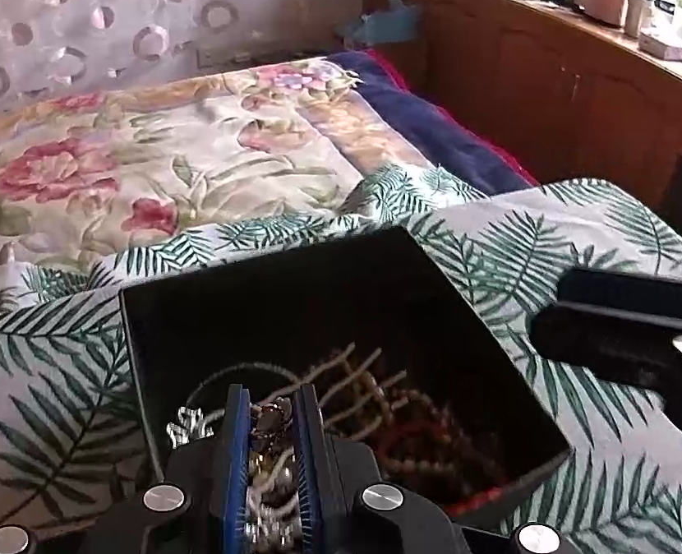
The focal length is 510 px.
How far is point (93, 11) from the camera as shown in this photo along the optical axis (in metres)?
1.516

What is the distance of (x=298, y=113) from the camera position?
1.110 m

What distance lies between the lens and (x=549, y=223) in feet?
1.136

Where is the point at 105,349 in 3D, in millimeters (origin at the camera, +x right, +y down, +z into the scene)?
(-116, 37, 231)

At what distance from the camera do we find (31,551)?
55mm

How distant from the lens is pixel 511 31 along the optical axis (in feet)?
4.633

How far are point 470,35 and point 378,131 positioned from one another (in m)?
0.813

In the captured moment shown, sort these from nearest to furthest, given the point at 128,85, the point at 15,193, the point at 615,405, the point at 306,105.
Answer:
the point at 615,405, the point at 15,193, the point at 306,105, the point at 128,85

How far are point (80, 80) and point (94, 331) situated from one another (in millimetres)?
1840

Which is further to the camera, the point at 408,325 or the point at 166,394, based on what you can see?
the point at 408,325

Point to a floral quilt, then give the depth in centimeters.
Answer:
(108,159), 91.4 centimeters

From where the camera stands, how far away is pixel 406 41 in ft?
5.626

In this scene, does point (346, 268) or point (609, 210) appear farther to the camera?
point (609, 210)

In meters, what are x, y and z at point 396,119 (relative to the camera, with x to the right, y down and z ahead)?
(0.133, -0.358, 1.117)

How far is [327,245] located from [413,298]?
45mm

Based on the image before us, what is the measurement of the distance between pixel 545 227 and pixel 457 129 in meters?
0.814

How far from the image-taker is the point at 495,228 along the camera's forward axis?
0.334 meters

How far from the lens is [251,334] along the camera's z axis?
215mm

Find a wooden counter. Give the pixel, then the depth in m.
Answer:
(642, 85), 1.084 m
